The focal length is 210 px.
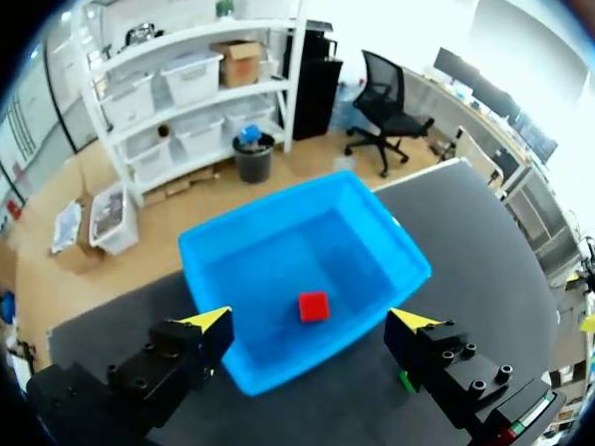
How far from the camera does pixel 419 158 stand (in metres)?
1.677

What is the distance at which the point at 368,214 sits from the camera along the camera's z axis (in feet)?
0.848

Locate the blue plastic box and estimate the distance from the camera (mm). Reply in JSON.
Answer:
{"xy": [208, 251], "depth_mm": 229}

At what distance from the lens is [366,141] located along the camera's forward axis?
1547 millimetres

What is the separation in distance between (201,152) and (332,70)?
1029 mm

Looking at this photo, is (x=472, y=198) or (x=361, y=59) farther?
(x=361, y=59)

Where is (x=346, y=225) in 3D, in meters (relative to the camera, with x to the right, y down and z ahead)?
(0.071, 0.003, 0.302)

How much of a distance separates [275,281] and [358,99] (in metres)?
1.590

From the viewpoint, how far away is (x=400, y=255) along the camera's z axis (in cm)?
22.9

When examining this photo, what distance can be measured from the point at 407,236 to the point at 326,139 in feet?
5.306

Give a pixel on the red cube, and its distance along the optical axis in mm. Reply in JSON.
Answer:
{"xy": [315, 307], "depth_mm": 208}

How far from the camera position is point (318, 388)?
18.0 centimetres

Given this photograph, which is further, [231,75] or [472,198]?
[231,75]

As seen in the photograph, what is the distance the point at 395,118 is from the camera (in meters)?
1.148

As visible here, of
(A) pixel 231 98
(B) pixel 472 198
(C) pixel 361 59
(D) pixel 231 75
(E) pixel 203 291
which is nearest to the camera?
(E) pixel 203 291

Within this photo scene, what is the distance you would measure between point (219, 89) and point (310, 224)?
3.452 ft

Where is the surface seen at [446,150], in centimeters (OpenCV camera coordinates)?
(109.0, -55.4, 120.0)

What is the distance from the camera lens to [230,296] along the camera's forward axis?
23.1cm

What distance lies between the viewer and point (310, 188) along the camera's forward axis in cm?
24.4
